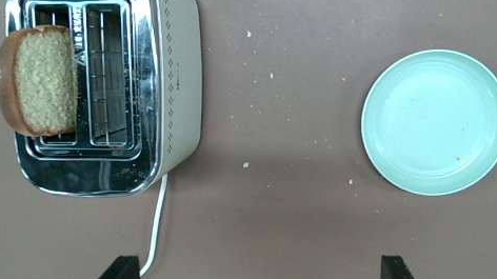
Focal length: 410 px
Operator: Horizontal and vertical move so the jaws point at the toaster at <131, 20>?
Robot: left by 140 mm and up by 127 mm
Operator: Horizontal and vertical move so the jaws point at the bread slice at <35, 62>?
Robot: left by 222 mm and up by 87 mm
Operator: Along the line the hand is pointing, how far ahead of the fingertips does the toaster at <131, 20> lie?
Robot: 236 mm
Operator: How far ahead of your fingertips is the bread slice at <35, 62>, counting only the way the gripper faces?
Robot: 216 mm
